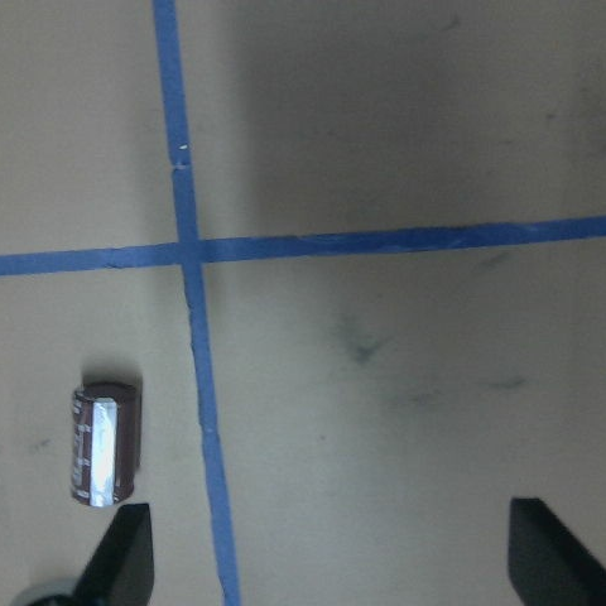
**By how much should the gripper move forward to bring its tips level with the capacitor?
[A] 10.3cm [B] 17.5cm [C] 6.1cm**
A

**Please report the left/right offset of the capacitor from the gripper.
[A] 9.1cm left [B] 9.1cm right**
A

